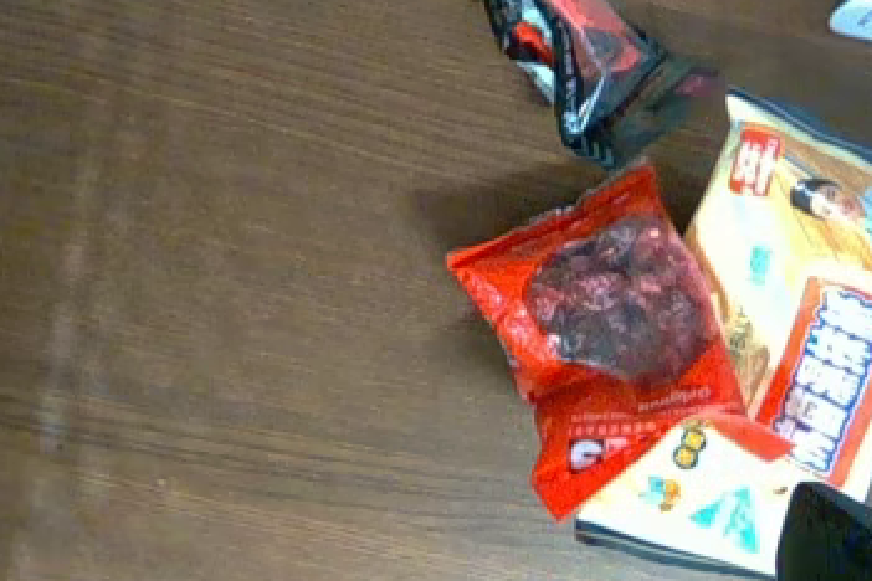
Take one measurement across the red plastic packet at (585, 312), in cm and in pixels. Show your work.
True span ~ 11.3 cm
Edge pixels: (541, 219), (650, 448)
Span in pixels = sqrt((650 - 541)**2 + (448 - 219)**2) = 254 px
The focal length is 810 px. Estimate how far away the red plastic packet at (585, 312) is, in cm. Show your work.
Distance = focal length * true span / span in pixels = 810 * 11.3 / 254 = 36.0 cm
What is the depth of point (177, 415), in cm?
39.0
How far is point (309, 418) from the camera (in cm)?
39.2
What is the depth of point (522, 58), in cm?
38.2
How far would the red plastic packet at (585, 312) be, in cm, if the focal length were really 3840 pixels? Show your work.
Distance = focal length * true span / span in pixels = 3840 * 11.3 / 254 = 170.8 cm
